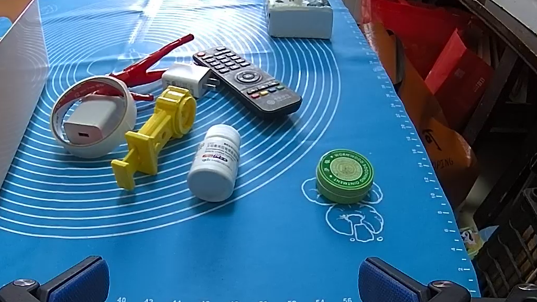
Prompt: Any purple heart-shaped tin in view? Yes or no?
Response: No.

Prompt: Please tell me the depth of the tape roll as seen from the camera. (Unit: centimeters)
Response: 37.8

Prompt: Point to a yellow clamp.
Response: (158,132)

Prompt: Locate the white pill bottle and estimate the distance from the camera (centimeters).
Response: (215,162), 30.1 cm

